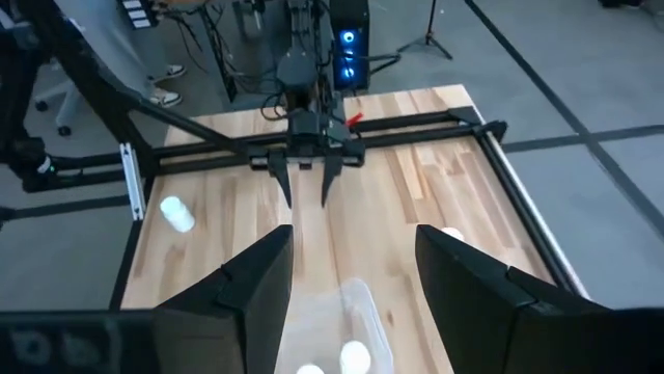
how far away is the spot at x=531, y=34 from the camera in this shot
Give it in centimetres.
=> about 259.6 centimetres
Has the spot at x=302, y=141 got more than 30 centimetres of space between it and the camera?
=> yep
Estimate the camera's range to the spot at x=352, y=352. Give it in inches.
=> about 18.6 inches
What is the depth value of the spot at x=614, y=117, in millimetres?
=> about 1988 millimetres
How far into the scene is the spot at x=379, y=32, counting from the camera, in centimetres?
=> about 275.6 centimetres
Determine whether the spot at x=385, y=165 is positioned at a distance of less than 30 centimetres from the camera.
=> nope
